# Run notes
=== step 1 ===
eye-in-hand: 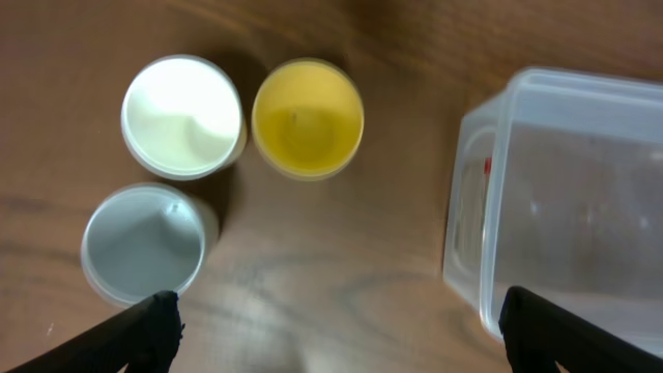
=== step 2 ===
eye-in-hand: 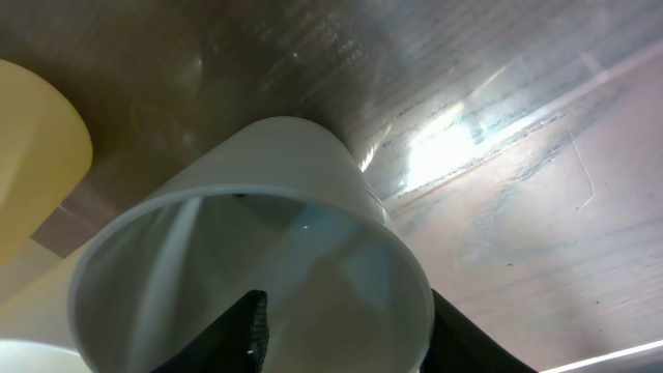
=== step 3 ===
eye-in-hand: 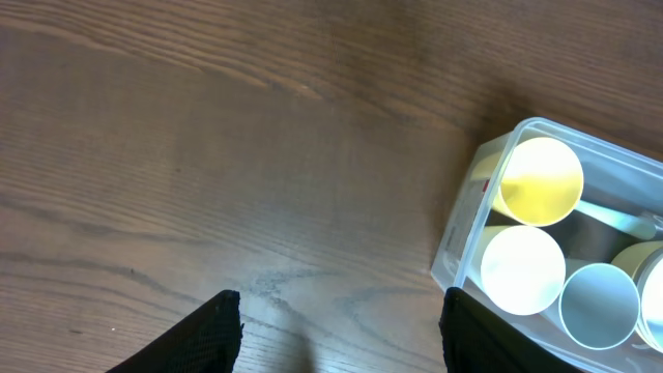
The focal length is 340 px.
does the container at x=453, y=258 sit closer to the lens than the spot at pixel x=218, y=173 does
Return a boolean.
true
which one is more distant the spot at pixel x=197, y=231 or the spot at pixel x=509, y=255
the spot at pixel x=197, y=231
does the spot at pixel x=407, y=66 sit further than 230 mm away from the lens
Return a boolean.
true
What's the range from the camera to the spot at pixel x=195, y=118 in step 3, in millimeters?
370 mm
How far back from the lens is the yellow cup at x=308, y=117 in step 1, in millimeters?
304 mm
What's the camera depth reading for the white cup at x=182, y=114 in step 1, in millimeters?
286 mm
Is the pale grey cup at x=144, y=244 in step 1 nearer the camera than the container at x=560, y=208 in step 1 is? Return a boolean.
true
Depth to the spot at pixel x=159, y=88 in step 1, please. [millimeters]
236 mm
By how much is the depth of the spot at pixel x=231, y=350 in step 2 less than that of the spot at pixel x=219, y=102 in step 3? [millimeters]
303 mm
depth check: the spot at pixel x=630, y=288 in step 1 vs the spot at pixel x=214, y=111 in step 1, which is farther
the spot at pixel x=630, y=288 in step 1
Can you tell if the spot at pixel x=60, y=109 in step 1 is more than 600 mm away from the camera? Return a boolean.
false
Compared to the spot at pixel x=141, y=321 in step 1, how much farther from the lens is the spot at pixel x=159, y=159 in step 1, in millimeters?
158 mm
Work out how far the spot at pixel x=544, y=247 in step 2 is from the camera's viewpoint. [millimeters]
167 mm
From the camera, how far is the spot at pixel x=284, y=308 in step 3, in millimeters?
375 mm
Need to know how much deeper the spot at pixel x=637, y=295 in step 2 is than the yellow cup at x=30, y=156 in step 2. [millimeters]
70 mm
